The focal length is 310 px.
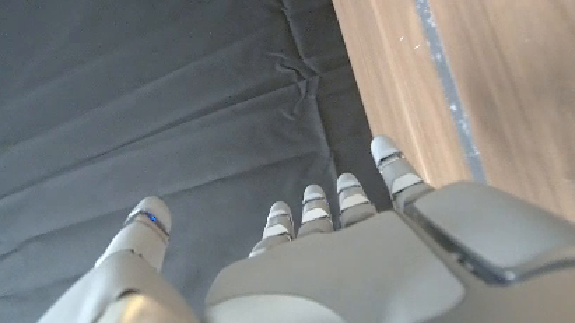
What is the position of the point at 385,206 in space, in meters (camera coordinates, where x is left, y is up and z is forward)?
(-0.145, -0.062, 0.483)

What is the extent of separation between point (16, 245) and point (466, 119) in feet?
2.26

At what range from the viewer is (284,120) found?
50.5 centimetres

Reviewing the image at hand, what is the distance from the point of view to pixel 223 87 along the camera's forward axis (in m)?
0.52

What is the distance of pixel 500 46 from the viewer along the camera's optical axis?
18.2 cm

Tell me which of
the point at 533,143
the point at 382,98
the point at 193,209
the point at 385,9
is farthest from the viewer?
the point at 193,209

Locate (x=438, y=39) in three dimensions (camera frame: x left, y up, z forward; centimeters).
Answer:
(-11.1, 8.3, 24.0)

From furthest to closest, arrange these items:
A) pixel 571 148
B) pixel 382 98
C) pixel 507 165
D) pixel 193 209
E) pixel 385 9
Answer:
pixel 193 209 > pixel 382 98 > pixel 385 9 > pixel 507 165 > pixel 571 148

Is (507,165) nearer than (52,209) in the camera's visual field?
Yes

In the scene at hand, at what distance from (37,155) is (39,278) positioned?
199 millimetres

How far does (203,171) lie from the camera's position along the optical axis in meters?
0.51

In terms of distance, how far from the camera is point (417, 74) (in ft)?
0.95

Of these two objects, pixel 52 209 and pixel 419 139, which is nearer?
pixel 419 139

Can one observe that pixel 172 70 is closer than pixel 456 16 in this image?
No

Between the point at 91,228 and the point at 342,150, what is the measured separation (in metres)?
0.44

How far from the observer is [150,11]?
54.9 centimetres

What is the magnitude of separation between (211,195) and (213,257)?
0.302ft

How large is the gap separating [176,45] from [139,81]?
90 millimetres

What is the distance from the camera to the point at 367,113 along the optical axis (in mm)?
493

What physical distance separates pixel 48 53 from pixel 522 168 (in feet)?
2.36

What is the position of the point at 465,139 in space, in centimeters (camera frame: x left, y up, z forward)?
(-13.1, 1.5, 24.3)

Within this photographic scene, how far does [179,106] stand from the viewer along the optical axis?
52.1 centimetres

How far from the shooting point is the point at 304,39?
0.52 metres
